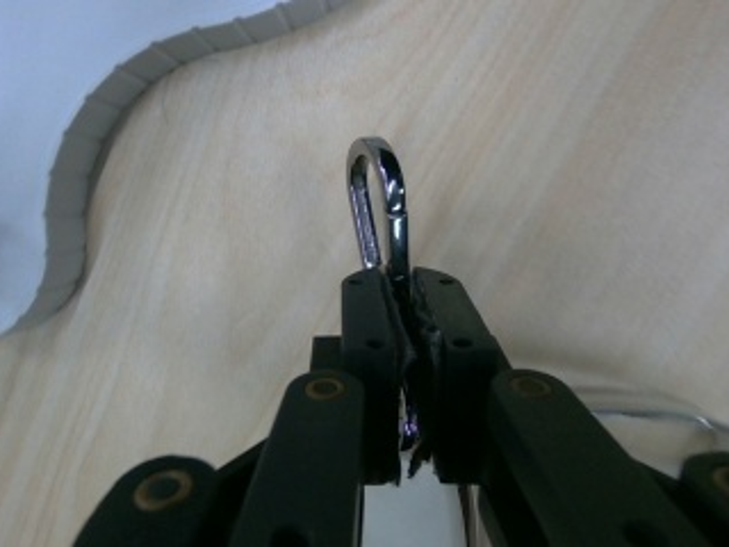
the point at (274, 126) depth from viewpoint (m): 0.129
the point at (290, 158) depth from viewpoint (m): 0.131
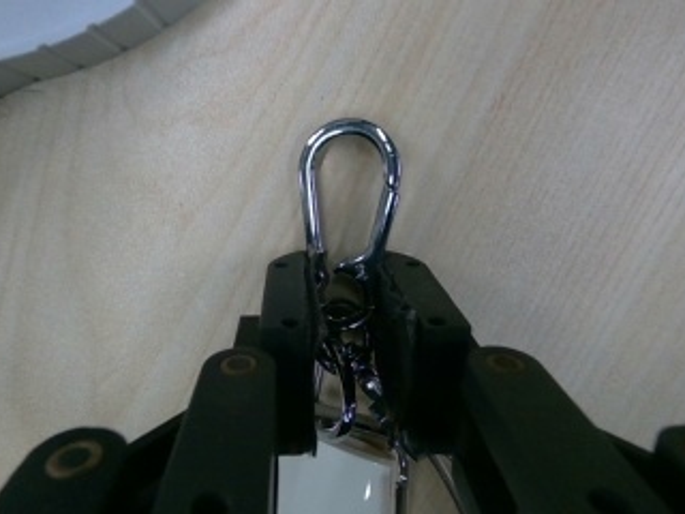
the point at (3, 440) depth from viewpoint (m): 0.112
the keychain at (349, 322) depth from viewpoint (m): 0.090
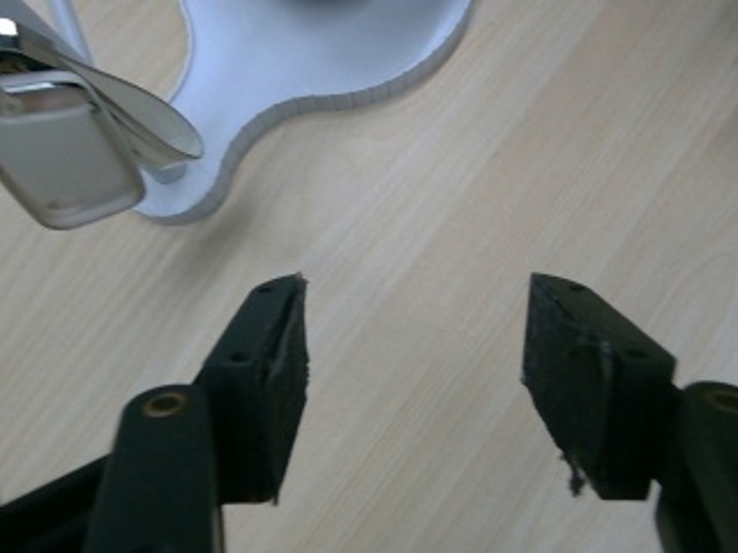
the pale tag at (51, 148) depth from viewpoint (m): 0.163
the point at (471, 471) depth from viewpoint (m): 0.238
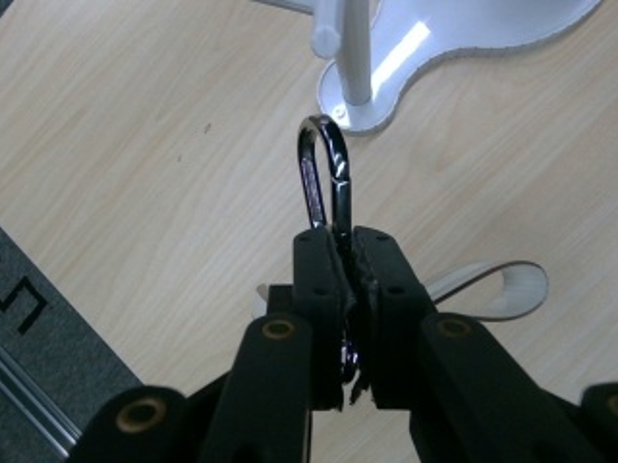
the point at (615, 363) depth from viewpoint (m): 0.289
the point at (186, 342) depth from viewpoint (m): 0.334
